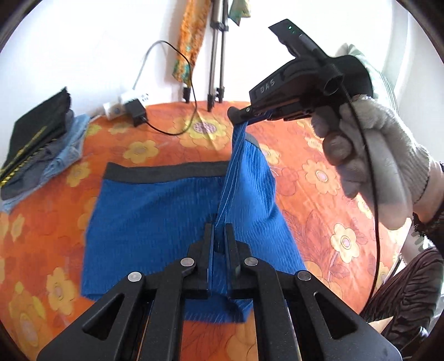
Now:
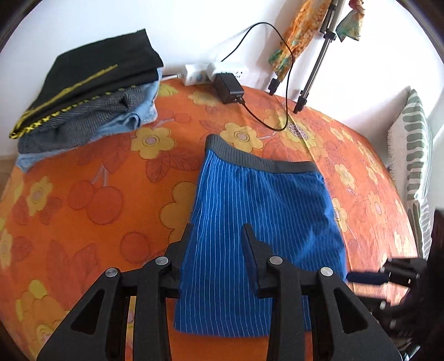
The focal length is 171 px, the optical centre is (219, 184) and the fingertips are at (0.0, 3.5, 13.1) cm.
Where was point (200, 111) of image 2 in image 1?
[113, 140]
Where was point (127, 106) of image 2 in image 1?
[52, 154]
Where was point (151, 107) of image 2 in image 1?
[71, 150]
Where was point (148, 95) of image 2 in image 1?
[67, 141]
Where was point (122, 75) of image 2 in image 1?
[46, 133]
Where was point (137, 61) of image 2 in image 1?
[54, 120]
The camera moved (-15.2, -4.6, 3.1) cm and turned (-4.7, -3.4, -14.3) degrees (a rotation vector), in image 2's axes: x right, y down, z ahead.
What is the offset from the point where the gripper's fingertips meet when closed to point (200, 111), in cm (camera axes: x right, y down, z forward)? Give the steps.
Match in image 1: (113, 140)
Lens distortion: too large to triangulate
Depth ≈ 30.0 cm
Right of the camera ≈ -3.5 cm
Down from the camera ≈ -13.8 cm
From the fingertips = (right, down, depth) − fingertips = (-3.5, -13.8, 30.0) − (0.0, 3.5, 13.1) = (-3.5, -17.3, 16.9) cm
Between the fingers? no
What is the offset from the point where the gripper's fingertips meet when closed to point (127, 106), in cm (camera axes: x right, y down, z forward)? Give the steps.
Match in image 1: (52, 154)
Lens distortion: too large to triangulate
Depth ≈ 16.3 cm
Right of the camera ≈ -10.7 cm
Down from the camera ≈ -9.1 cm
From the fingertips = (right, down, depth) − fingertips = (-10.7, -9.1, 16.3) − (0.0, 3.5, 13.1) = (-10.7, -12.6, 3.2) cm
Between the fingers? no
